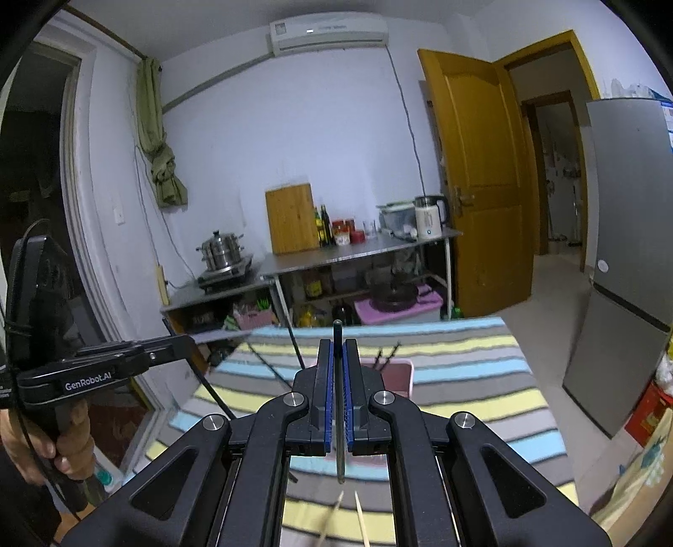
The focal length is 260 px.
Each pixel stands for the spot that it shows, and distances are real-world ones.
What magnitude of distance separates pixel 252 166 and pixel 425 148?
123.5 cm

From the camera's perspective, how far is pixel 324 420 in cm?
7.1

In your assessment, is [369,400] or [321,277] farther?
[321,277]

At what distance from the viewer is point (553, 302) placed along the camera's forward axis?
1621mm

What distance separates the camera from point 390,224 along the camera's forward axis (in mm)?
1653

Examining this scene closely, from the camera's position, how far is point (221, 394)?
0.516m

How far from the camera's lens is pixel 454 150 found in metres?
1.324

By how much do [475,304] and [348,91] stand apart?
1763mm

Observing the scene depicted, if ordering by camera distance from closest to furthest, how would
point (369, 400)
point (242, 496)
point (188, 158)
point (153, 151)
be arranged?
1. point (242, 496)
2. point (369, 400)
3. point (153, 151)
4. point (188, 158)

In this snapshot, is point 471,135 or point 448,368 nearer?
point 448,368

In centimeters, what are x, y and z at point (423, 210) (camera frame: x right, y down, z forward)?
(49.1, -39.6, 133.6)

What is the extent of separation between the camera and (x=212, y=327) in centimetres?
145.5

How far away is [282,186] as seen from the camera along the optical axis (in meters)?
1.627

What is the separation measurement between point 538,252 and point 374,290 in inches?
97.60

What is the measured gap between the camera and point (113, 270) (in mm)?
924

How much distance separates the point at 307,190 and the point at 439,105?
1028 mm

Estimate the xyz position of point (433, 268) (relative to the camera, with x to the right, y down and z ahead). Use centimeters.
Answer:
(68.6, -9.7, 170.6)

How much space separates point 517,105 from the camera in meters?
1.222

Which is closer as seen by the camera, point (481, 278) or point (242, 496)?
point (242, 496)

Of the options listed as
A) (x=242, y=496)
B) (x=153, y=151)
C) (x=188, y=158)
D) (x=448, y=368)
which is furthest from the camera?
(x=188, y=158)

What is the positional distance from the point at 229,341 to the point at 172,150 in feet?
4.670

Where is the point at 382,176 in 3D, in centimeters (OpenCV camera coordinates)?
(33.2, -73.4, 166.6)

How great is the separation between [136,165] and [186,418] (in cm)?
155.3
